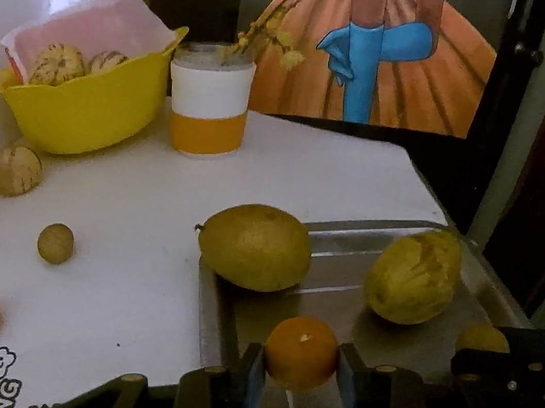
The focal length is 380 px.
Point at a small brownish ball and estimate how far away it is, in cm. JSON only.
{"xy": [55, 242], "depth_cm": 21.5}
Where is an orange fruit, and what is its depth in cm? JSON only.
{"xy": [300, 351], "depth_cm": 13.9}
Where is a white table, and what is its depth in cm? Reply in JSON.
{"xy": [131, 192], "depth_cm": 30.1}
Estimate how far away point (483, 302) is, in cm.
24.8
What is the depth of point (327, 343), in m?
0.142
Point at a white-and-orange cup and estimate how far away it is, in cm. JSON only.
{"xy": [210, 110], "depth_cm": 32.9}
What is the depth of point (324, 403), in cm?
18.6
